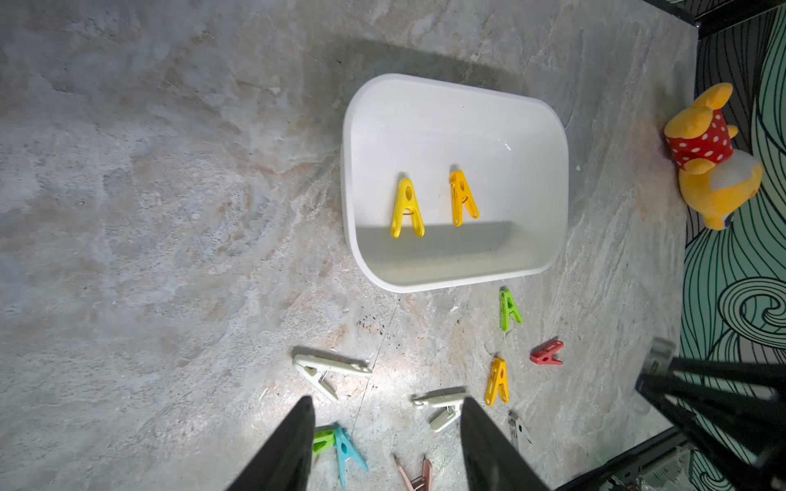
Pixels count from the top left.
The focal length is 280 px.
(1) In the camera image, is it false that the blue clothespin at pixel column 345, row 451 isn't on the red clothespin at pixel column 541, row 356's right?
Solution: No
(2) Using pixel coordinates with the origin at the top-left corner, does the blue clothespin at pixel column 345, row 451 have a smaller x value than the red clothespin at pixel column 541, row 356?
Solution: Yes
